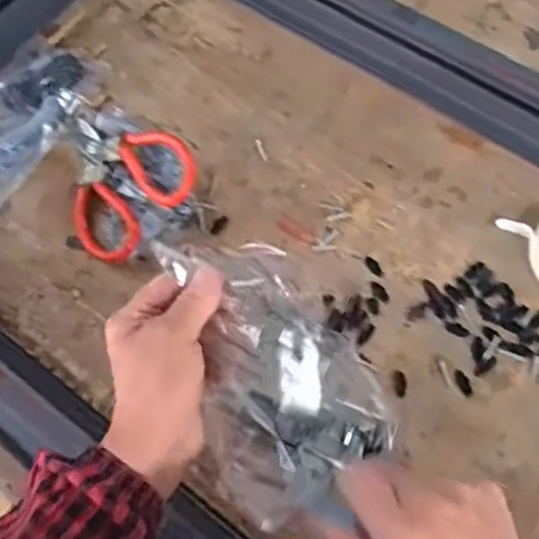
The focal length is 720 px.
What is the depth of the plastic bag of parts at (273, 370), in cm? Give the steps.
Endpoints: (263, 246), (345, 529)
Physical size ≈ 18.3 cm
Size in pixels = √((345 − 263)² + (529 − 246)²) = 295 px
Depth = focal length × physical size / size in pixels = 720 × 18.3 / 295 = 44.7 cm
